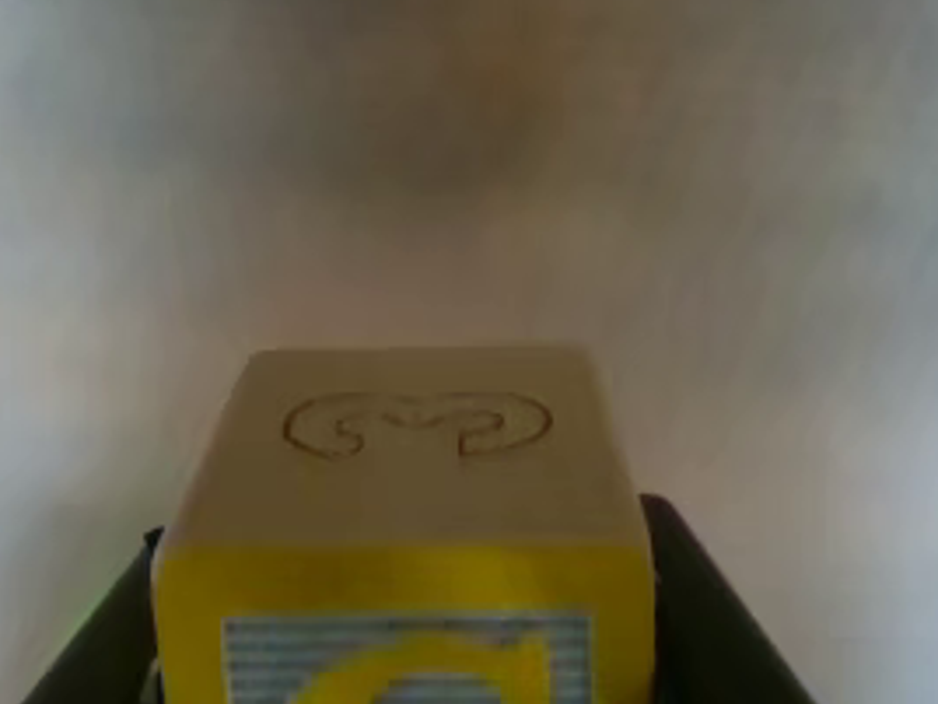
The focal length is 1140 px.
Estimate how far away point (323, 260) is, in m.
0.116
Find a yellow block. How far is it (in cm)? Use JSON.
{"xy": [400, 562], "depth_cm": 7.0}
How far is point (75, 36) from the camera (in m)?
0.100
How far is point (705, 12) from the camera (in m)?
0.086
